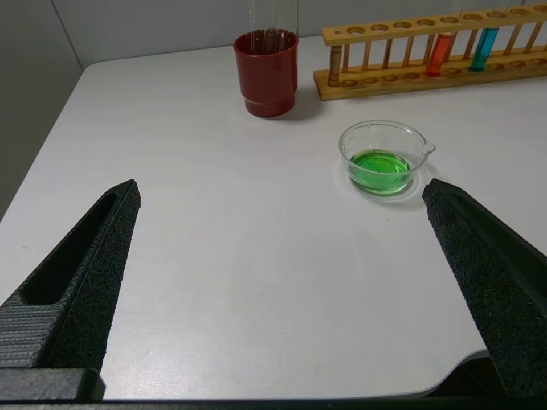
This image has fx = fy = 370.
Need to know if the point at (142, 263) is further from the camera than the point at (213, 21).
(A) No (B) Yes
A
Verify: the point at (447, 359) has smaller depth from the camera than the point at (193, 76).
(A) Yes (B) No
A
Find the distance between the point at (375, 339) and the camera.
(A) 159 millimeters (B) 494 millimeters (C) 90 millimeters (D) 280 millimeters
D
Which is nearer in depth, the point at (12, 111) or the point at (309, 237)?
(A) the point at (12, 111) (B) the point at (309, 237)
B
